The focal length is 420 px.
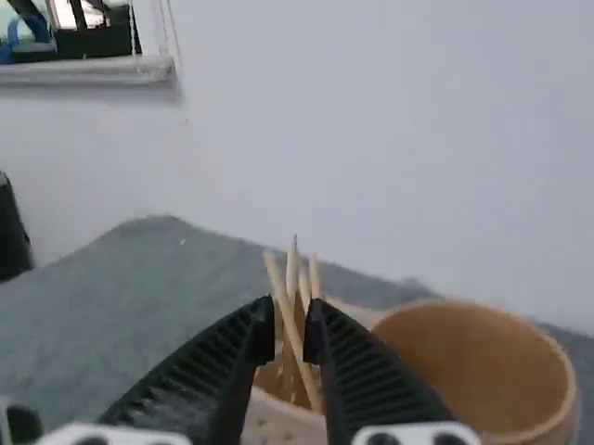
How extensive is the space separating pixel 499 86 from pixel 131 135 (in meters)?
0.501

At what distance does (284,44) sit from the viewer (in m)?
0.429

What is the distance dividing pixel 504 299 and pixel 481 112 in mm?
179

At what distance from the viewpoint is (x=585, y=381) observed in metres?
0.340

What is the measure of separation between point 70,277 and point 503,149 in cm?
53.4

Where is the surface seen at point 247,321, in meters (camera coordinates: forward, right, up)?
(0.115, -0.012, -0.028)

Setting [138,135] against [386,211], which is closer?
[386,211]

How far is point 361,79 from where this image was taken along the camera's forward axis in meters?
0.401

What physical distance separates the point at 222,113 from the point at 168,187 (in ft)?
0.583

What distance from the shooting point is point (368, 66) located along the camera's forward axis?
392mm

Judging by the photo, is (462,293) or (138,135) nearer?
(462,293)

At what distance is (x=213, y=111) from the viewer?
519 millimetres

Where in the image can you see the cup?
(474, 370)

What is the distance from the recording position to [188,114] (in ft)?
1.787

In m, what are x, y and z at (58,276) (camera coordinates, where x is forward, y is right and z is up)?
(0.568, -0.315, -0.078)

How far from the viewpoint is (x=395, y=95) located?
390 millimetres

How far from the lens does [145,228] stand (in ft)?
2.145

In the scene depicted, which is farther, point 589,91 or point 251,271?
point 251,271
